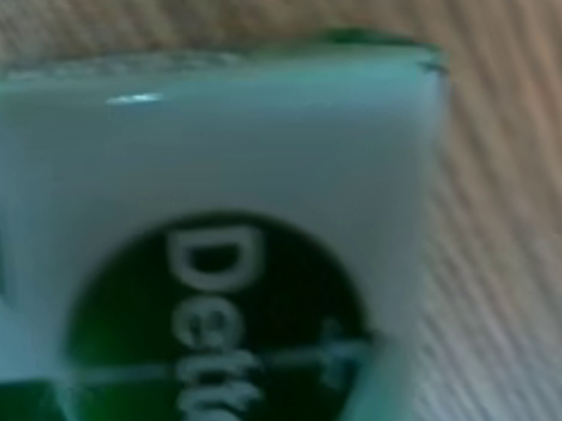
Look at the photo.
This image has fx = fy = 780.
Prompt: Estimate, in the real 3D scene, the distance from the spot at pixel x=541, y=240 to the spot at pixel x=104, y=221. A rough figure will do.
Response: 7 cm

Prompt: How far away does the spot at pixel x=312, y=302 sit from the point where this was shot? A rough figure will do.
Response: 7 cm

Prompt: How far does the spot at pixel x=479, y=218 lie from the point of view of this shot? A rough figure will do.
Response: 11 cm

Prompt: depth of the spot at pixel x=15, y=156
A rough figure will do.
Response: 6 cm

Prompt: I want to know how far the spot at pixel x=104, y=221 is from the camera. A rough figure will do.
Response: 7 cm

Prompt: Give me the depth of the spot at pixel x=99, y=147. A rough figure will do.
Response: 6 cm

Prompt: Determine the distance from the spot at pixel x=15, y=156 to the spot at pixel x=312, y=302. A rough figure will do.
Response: 3 cm

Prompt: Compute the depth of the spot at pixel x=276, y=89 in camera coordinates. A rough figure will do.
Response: 7 cm

